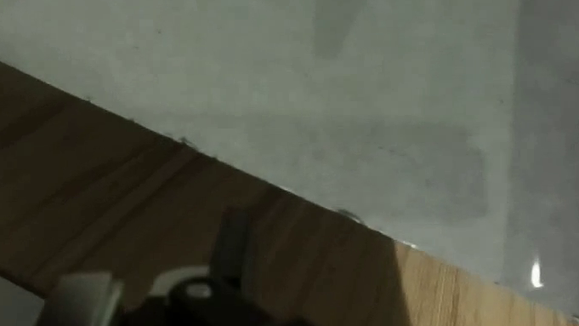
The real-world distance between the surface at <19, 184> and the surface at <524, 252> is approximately 35 cm.
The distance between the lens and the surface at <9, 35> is 22 cm.
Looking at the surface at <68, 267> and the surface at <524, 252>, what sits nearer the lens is the surface at <524, 252>.
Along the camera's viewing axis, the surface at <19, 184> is 43 cm out.
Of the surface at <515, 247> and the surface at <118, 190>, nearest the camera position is the surface at <515, 247>.
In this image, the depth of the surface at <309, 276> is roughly 45 cm.
